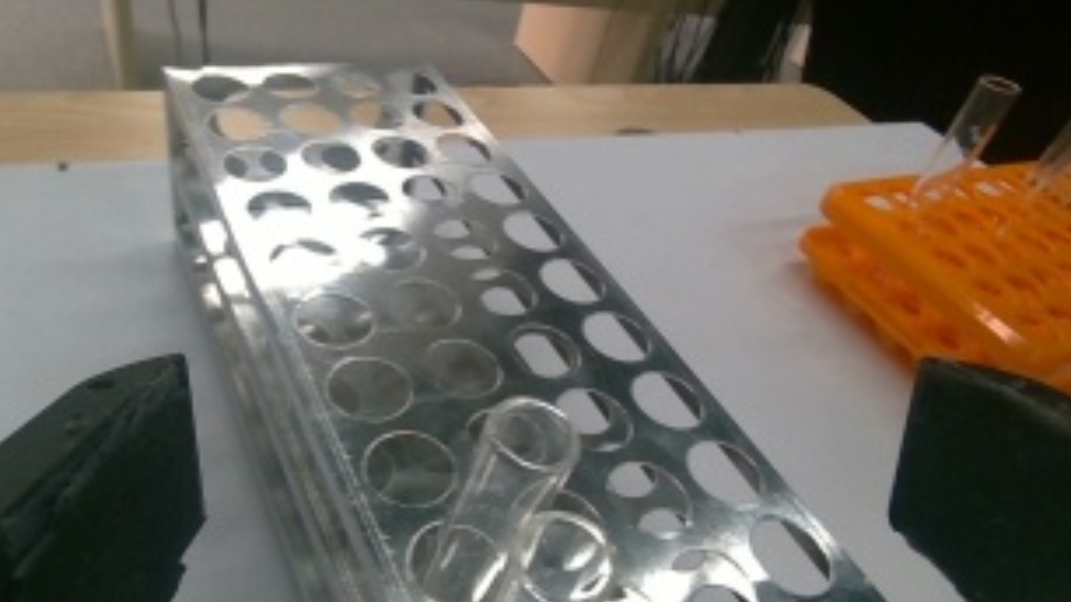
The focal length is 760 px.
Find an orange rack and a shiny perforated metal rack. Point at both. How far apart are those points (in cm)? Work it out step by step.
Orange rack: at (1002, 281), depth ≈ 32.8 cm
Shiny perforated metal rack: at (411, 299), depth ≈ 19.6 cm
Gap in the image plane ≈ 24.9 cm
Depth gap = 32.8 − 19.6 = 13.2 cm
Straight-line distance = √(gap in the image plane² + depth gap²) = √(24.9² + 13.2²) = 28.2 cm
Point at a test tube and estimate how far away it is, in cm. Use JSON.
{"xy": [523, 456], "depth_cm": 16.8}
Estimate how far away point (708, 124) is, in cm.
54.4
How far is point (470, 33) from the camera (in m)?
2.29
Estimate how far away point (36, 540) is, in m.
0.06
